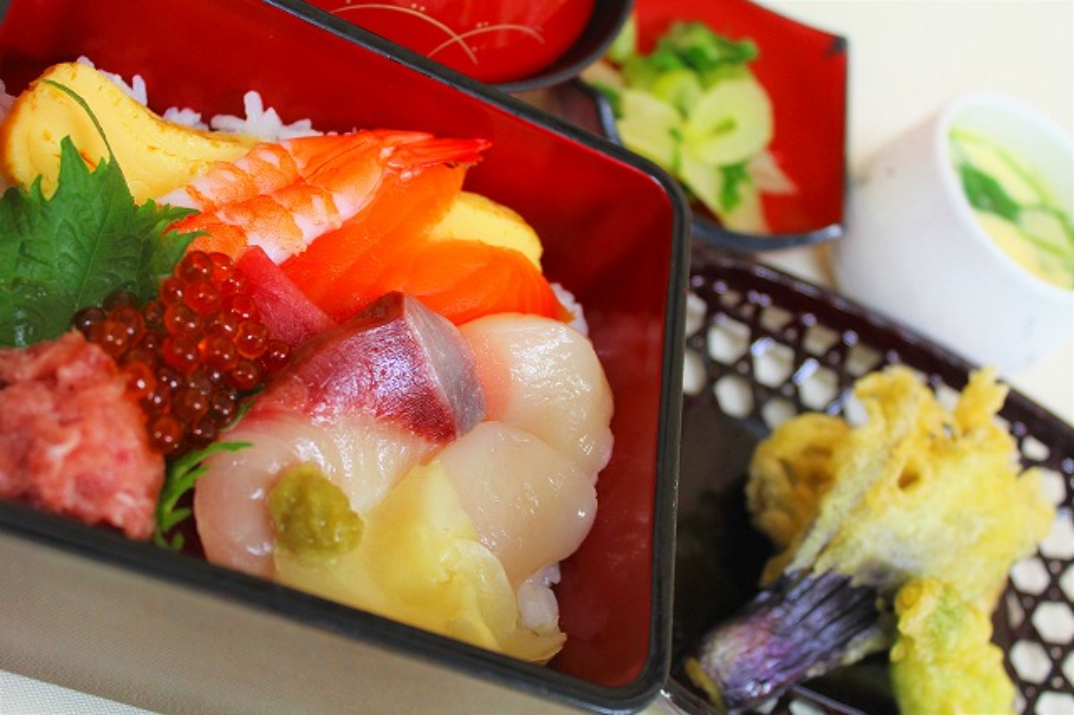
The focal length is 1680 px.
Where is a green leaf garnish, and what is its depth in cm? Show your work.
Location: (180, 487)
Edges: (153, 541), (213, 442)
Span in pixels = sqrt((213 - 153)**2 + (541 - 442)**2) = 116 px
True span ~ 2.6 cm
Depth = focal length * true span / span in pixels = 1680 * 2.6 / 116 = 37.7 cm
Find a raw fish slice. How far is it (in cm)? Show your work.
Location: (343, 422)
Edges: (198, 532), (457, 331)
Span in pixels = sqrt((457 - 198)**2 + (532 - 331)**2) = 328 px
True span ~ 7.7 cm
Depth = focal length * true span / span in pixels = 1680 * 7.7 / 328 = 39.4 cm
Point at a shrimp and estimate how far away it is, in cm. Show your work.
Location: (314, 187)
Edges: (177, 224), (489, 143)
Span in pixels = sqrt((489 - 177)**2 + (224 - 143)**2) = 322 px
True span ~ 8.5 cm
Depth = focal length * true span / span in pixels = 1680 * 8.5 / 322 = 44.3 cm
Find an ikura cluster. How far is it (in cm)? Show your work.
Location: (188, 349)
Edges: (183, 257), (197, 447)
Span in pixels = sqrt((197 - 183)**2 + (447 - 257)**2) = 191 px
True span ~ 4.4 cm
Depth = focal length * true span / span in pixels = 1680 * 4.4 / 191 = 38.7 cm
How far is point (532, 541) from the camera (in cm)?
42.2
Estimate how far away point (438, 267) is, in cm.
45.1
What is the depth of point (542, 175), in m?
0.479
